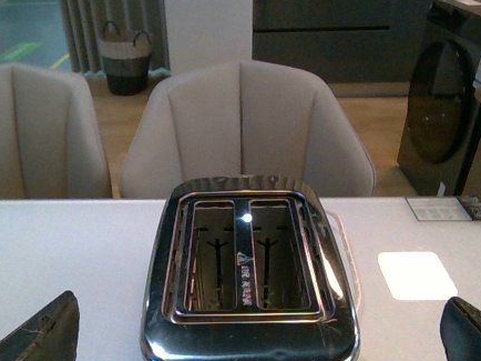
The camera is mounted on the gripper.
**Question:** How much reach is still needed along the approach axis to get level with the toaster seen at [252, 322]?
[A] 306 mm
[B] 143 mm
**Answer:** B

